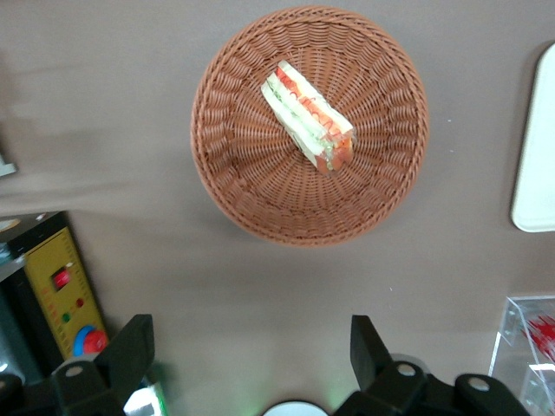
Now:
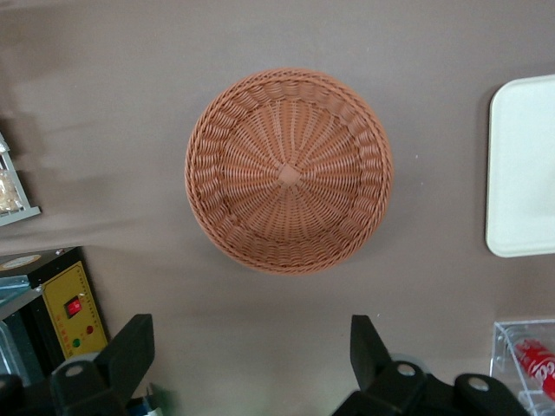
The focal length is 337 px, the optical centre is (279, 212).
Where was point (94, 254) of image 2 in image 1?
[82, 219]
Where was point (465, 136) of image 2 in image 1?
[504, 99]
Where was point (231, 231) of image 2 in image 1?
[241, 198]
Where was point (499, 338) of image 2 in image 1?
[512, 313]
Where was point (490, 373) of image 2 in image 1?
[496, 346]
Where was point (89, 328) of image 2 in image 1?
[79, 300]
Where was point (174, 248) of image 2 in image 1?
[174, 214]
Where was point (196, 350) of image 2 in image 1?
[196, 323]
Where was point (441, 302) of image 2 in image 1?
[457, 276]
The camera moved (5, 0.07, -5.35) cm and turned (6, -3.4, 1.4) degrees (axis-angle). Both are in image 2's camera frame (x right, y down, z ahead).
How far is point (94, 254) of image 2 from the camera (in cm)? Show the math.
Same point in image 1: (82, 219)
Lens distortion: small
With the camera's turn undone = (82, 219) rotated by (-6, 3.4, -1.4) degrees = (107, 258)
Parallax in x = 107 − 94 = 13 px
Pixels from centre = 107 − 279 = -172 px
Depth = (focal length × move right − pixels from centre × move ahead) ÷ parallax = (337 × 5 − (-172) × (-5.35)) ÷ 13 = (1685 − 920.2) ÷ 13 = 764.8 ÷ 13 = 58.8 cm
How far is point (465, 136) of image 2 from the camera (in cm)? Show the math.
Same point in image 1: (504, 99)
Lens distortion: small
With the camera's turn undone = (504, 99) rotated by (-6, 3.4, -1.4) degrees = (524, 128)
Parallax in x = 524 − 465 = 59 px
Pixels from centre = 524 − 279 = 245 px
Depth = (focal length × move right − pixels from centre × move ahead) ÷ parallax = (337 × 5 − 245 × (-5.35)) ÷ 59 = (1685 − (-1310.75)) ÷ 59 = 2995.75 ÷ 59 = 50.8 cm
